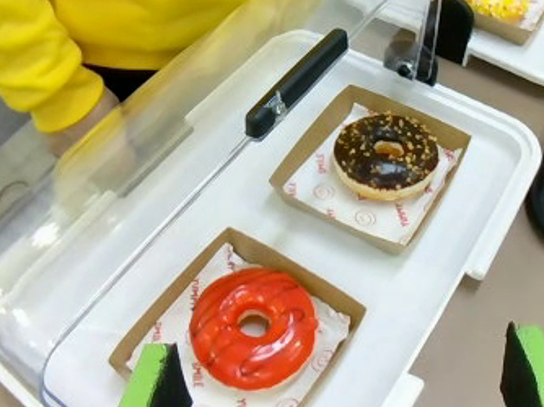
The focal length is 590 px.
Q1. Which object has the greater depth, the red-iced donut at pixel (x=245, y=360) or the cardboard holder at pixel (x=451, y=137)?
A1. The cardboard holder

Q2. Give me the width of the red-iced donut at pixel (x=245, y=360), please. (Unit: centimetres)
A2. 8.9 cm

